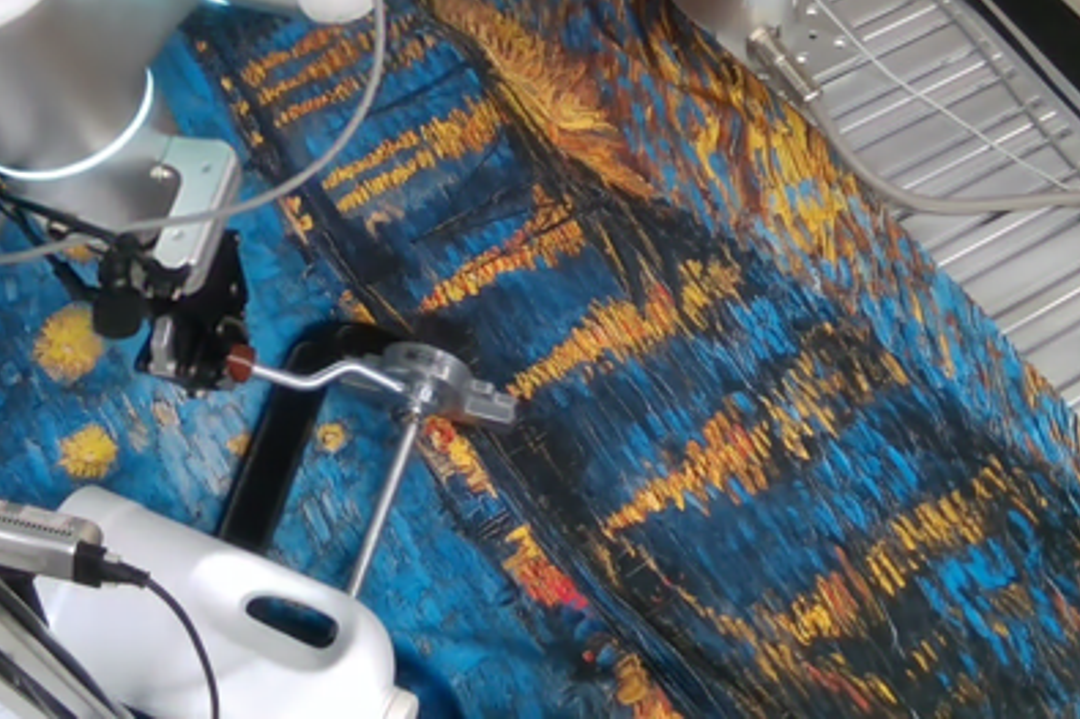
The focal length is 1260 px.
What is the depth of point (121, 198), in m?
0.68
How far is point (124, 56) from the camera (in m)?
0.64
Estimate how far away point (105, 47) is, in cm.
61.9
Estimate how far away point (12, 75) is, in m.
0.59
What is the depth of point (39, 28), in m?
0.58
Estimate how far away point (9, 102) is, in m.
0.60
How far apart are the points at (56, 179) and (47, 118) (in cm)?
4.9
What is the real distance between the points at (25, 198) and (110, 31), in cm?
11.8
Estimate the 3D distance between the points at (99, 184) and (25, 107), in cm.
7.7
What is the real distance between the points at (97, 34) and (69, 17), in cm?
2.2
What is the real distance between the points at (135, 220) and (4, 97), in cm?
12.6
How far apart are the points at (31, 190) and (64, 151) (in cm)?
4.7
